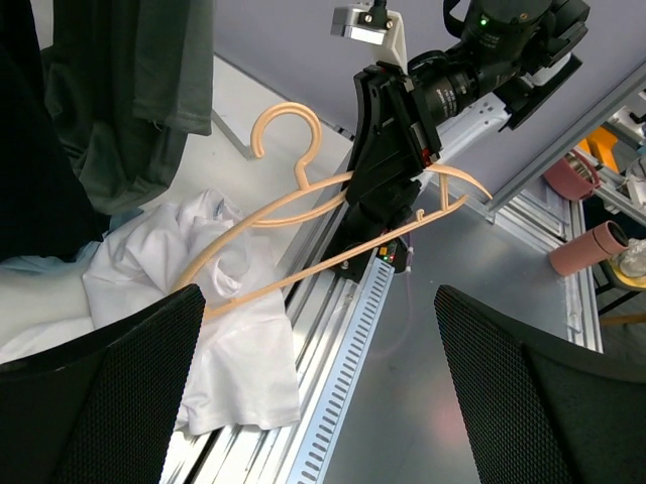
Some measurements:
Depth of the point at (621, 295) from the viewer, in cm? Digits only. 201.6
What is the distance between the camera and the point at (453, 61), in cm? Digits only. 35.4
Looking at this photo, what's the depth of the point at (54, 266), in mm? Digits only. 402
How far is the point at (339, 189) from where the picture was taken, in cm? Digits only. 72.4
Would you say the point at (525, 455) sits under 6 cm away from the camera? no
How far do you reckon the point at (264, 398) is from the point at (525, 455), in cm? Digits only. 41.3
